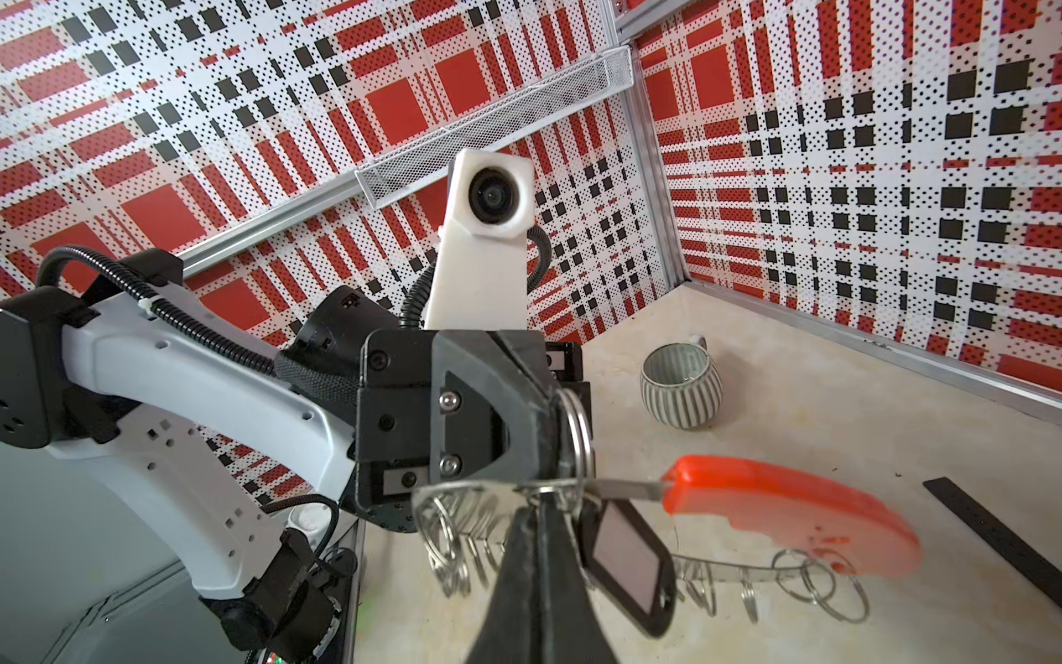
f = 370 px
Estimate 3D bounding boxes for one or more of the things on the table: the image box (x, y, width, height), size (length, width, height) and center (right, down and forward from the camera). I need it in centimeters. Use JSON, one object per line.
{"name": "striped ceramic mug", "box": [641, 336, 81, 93], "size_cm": [9.3, 8.8, 7.7], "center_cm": [19.9, 7.2, 49.2]}

